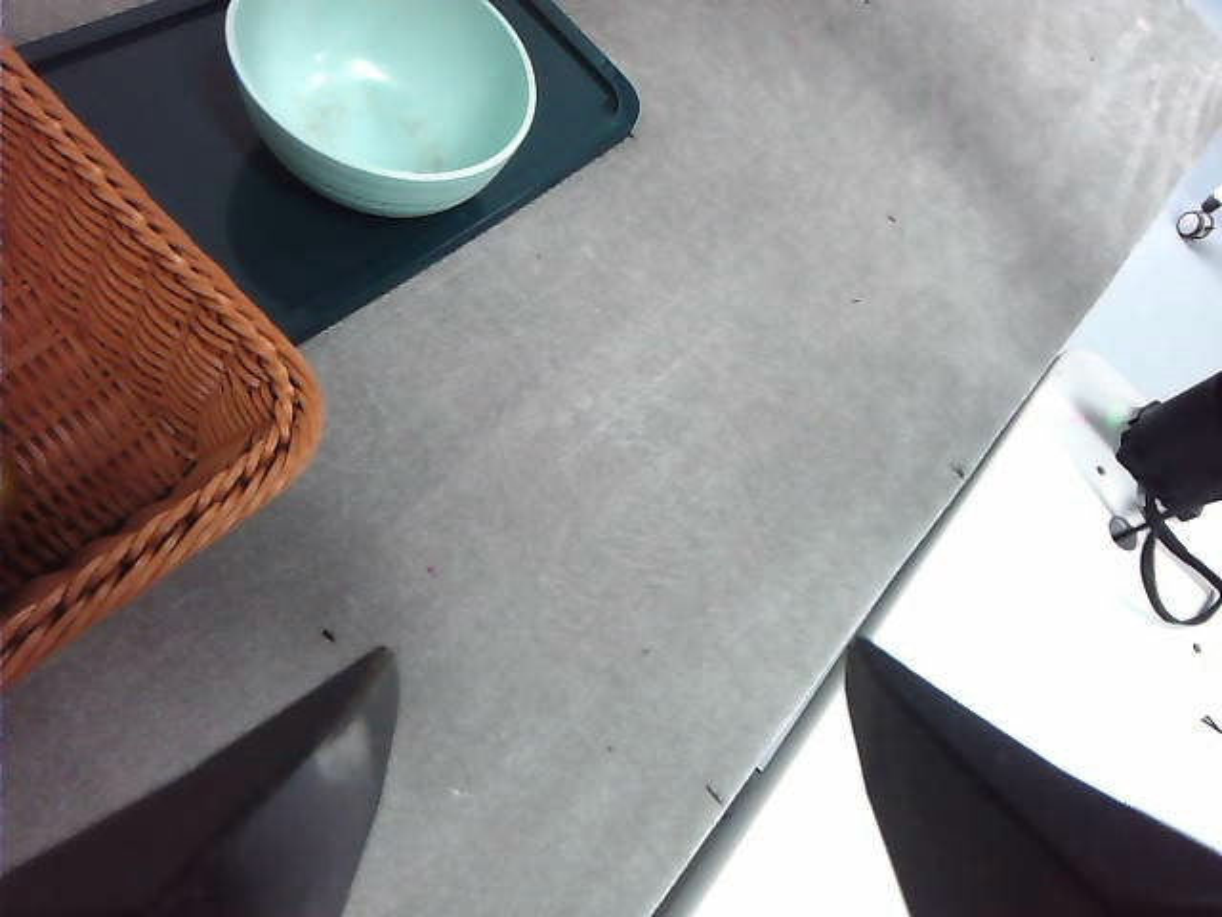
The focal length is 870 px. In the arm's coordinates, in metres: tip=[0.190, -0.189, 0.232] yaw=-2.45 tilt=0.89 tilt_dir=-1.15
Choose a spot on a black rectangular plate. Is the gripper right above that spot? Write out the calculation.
Black rectangular plate: pixel (571, 94)
Spot straight below the gripper: (442, 824)
Error right in the image ~ 0.033 m
Error up in the image ~ 0.353 m
Image right, in the arm's axes = (cos(yaw), sin(yaw)) = (cos(-2.45), sin(-2.45)) = (-0.770, -0.638)
Image up, in the arm's axes = (-sin(yaw), cos(yaw)) = (0.638, -0.770)
Move = error right * image right + error up * image up = 0.033 * (-0.770, -0.638) + 0.353 * (0.638, -0.770) = (0.200, -0.293) m
Goal = tip + move = (0.190, -0.189) + (0.200, -0.293) = (0.390, -0.482) m
Length of the move = sqrt(0.200**2 + (-0.293)**2) = 0.355 m
Lined up (within 0.02 m)? 0.355 >= 0.02, so no
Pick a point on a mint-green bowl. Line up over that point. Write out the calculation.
Mint-green bowl: pixel (382, 106)
Spot straight below the gripper: (442, 824)
Error right in the image ~ -0.059 m
Error up in the image ~ 0.306 m
Image right, in the arm's axes = (cos(yaw), sin(yaw)) = (cos(-2.45), sin(-2.45)) = (-0.770, -0.638)
Image up, in the arm's axes = (-sin(yaw), cos(yaw)) = (0.638, -0.770)
Move = error right * image right + error up * image up = -0.059 * (-0.770, -0.638) + 0.306 * (0.638, -0.770) = (0.241, -0.198) m
Goal = tip + move = (0.190, -0.189) + (0.241, -0.198) = (0.431, -0.387) m
Length of the move = sqrt(0.241**2 + (-0.198)**2) = 0.312 m
Lined up before moving (within 0.02 m)? 0.312 >= 0.02, so no
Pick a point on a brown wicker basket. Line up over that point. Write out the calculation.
Brown wicker basket: pixel (113, 383)
Spot straight below the gripper: (442, 824)
Error right in the image ~ -0.131 m
Error up in the image ~ 0.140 m
Image right, in the arm's axes = (cos(yaw), sin(yaw)) = (cos(-2.45), sin(-2.45)) = (-0.770, -0.638)
Image up, in the arm's axes = (-sin(yaw), cos(yaw)) = (0.638, -0.770)
Move = error right * image right + error up * image up = -0.131 * (-0.770, -0.638) + 0.140 * (0.638, -0.770) = (0.190, -0.024) m
Goal = tip + move = (0.190, -0.189) + (0.190, -0.024) = (0.380, -0.213) m
Length of the move = sqrt(0.190**2 + (-0.024)**2) = 0.192 m
Lined up before moving (within 0.02 m)? 0.192 >= 0.02, so no
